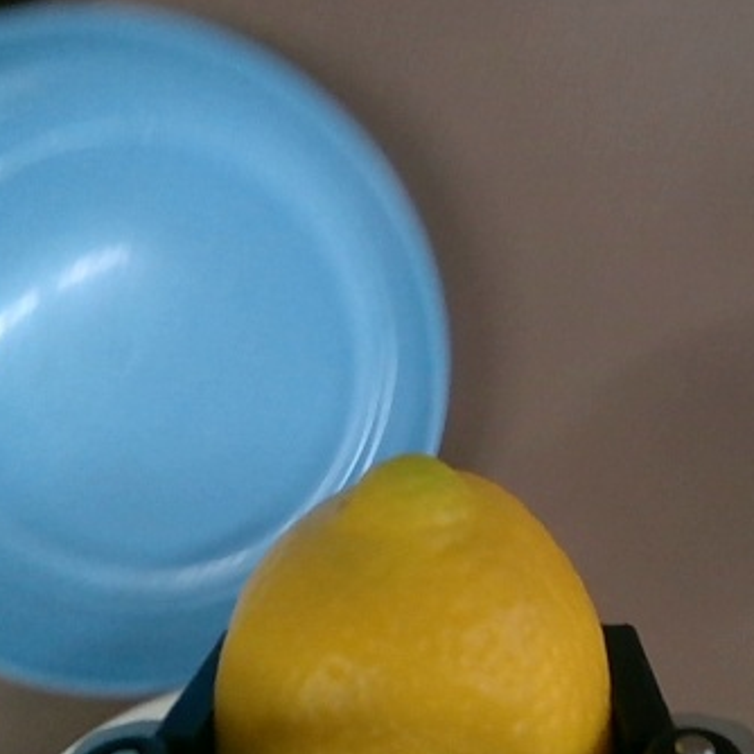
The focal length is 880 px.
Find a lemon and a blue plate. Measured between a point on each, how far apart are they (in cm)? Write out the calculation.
Lemon: pixel (414, 691), depth ~ 10.6 cm
Blue plate: pixel (102, 308), depth ~ 26.3 cm
Gap across the image ~ 12.0 cm
Depth gap = 26.3 - 10.6 = 15.7 cm
Distance = sqrt(gap across the image**2 + depth gap**2) = sqrt(12.0**2 + 15.7**2) = 19.8 cm
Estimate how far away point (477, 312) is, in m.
0.270
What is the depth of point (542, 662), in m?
0.113
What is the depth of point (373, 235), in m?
0.255
